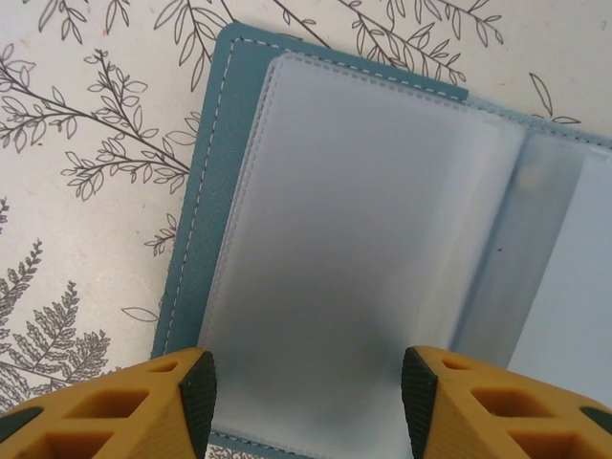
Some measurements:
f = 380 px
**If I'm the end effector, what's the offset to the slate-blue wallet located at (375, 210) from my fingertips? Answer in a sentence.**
For the jaws to reach the slate-blue wallet, they need to travel 16 millimetres right, 36 millimetres up and 13 millimetres forward.

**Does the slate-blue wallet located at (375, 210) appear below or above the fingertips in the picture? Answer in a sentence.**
The slate-blue wallet located at (375, 210) appears above the fingertips in the picture.

